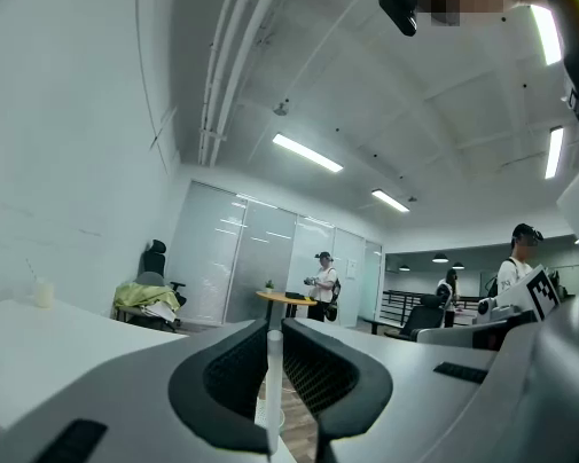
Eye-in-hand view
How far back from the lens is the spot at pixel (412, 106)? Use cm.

about 195.4 cm

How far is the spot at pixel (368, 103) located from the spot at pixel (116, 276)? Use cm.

about 369.8 cm

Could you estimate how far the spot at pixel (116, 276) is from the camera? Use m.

about 1.074 m

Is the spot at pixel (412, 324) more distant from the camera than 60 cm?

yes

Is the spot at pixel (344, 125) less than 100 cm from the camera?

no

